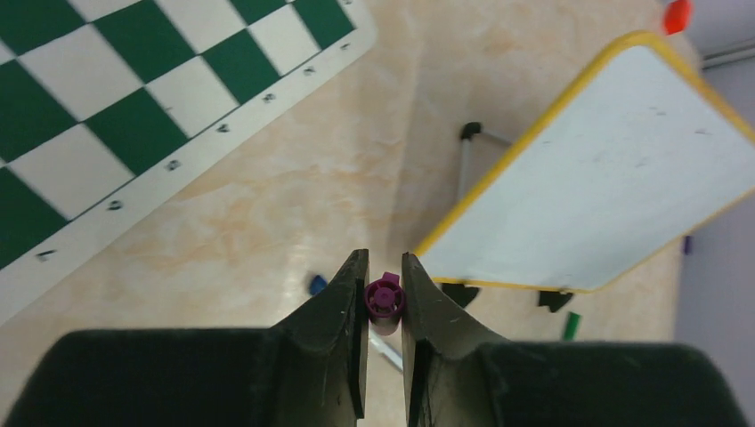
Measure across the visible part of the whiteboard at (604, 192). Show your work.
Actual size ≈ 21.3 cm
Opposite edges: (511, 286), (709, 88)
Size in pixels = √((709 - 511)² + (286 - 88)²) = 280 px
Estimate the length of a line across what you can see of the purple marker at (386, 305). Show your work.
Actual size ≈ 1.8 cm
Opposite edges: (379, 278), (393, 332)
Size in pixels = √((393 - 379)² + (332 - 278)²) = 56 px
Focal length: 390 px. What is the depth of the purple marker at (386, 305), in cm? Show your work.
Distance from the camera = focal length × actual size / size in pixels = 390 × 1.8 / 56 = 12.5 cm
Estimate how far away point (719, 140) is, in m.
0.27
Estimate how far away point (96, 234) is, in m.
0.20
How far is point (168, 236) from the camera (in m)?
0.22
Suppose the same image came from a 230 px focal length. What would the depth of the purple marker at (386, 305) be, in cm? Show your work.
Distance from the camera = focal length × actual size / size in pixels = 230 × 1.8 / 56 = 7.4 cm
